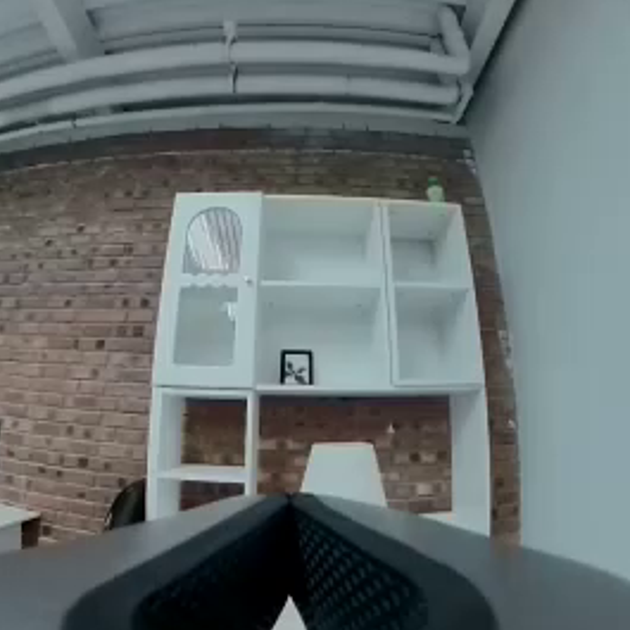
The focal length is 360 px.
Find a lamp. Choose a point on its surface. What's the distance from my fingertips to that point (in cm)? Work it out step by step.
Where the fingertips would meet: pixel (274, 495), depth ≈ 10.7 cm
Lamp: pixel (338, 471), depth ≈ 77.4 cm
Ahead = object depth − fingertip depth = 77.4 − 10.7 = 66.7 cm
Right of the fingertips ≈ 10.2 cm
Down from the fingertips ≈ 27.5 cm
Total distance = √(ahead² + right² + down²) = √(66.7² + 10.2² + 27.5²) = 72.9 cm
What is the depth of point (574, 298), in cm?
98.6
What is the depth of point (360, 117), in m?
1.653
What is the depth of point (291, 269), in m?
1.368
